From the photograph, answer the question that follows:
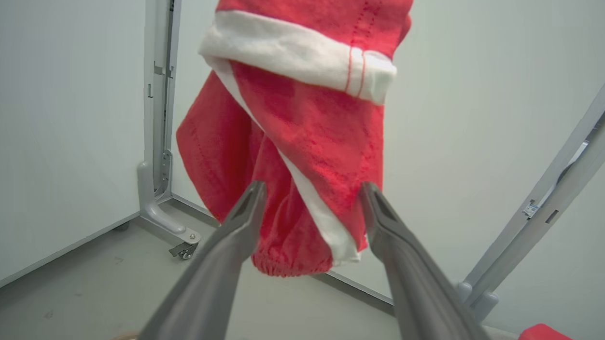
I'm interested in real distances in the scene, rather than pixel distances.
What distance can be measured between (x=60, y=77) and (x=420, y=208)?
80.4cm

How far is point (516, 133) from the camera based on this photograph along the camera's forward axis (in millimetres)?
471

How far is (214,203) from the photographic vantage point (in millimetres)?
161

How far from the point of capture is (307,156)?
107mm

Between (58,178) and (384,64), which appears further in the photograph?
(58,178)

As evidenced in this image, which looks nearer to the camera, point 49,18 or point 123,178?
point 49,18

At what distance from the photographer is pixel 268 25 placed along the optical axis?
9.8cm

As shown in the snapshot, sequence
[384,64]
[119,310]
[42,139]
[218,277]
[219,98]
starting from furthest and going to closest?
1. [119,310]
2. [42,139]
3. [219,98]
4. [384,64]
5. [218,277]

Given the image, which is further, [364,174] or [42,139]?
[42,139]

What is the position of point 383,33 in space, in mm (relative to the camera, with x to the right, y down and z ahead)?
(35, -59, 100)

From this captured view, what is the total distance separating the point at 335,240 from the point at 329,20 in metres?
0.101

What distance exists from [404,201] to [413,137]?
0.164 m

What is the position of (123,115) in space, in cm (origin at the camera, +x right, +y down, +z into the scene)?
(-42.9, -13.1, 55.8)

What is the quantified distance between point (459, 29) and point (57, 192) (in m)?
0.884

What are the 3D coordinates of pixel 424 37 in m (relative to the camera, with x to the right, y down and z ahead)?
(0.246, -0.267, 0.463)

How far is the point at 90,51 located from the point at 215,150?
51.4 centimetres

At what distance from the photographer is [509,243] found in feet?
1.775

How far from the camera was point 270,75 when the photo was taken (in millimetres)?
110

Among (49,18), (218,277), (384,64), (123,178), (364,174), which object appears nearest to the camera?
(218,277)

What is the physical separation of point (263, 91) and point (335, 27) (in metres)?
0.041

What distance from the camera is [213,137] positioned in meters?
0.148

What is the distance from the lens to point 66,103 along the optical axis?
0.440m

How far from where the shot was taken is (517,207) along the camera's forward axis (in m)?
0.512
